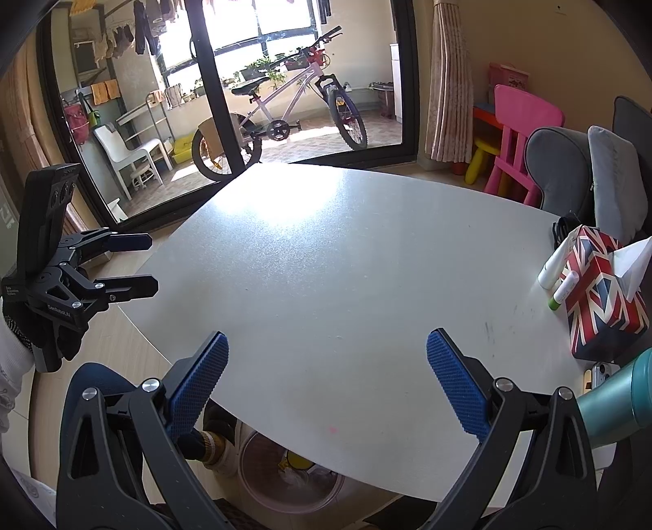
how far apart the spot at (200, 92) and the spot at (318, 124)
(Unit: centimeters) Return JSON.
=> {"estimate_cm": 149}
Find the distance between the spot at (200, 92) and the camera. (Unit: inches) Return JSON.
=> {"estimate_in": 84}
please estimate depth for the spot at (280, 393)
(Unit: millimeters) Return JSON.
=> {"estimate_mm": 246}
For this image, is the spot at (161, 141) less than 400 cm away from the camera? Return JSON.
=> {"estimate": true}
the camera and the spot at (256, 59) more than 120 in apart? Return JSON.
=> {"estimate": false}
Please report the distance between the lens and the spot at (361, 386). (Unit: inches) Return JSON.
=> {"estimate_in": 9}
